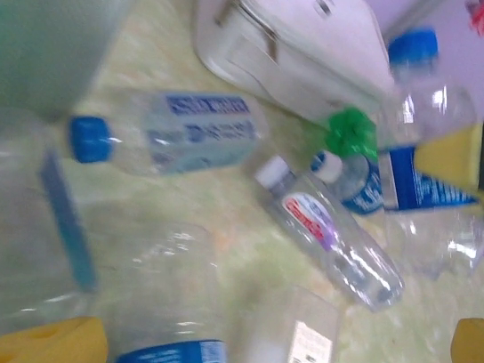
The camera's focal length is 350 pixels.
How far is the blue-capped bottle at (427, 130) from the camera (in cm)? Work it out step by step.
Physical span ≈ 15.6 cm
Opposite edges: (418, 30), (440, 274)
Apparent span = √((440 - 418)² + (274 - 30)²) = 245 px
Depth = focal length × physical span / apparent span = 350 × 15.6 / 245 = 22.3 cm
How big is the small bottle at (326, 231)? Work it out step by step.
Physical span ≈ 19.2 cm
Opposite edges: (266, 165), (392, 303)
Apparent span = √((392 - 266)² + (303 - 165)²) = 187 px
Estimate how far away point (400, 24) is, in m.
0.739
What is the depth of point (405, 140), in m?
0.218
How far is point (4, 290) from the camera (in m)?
0.163
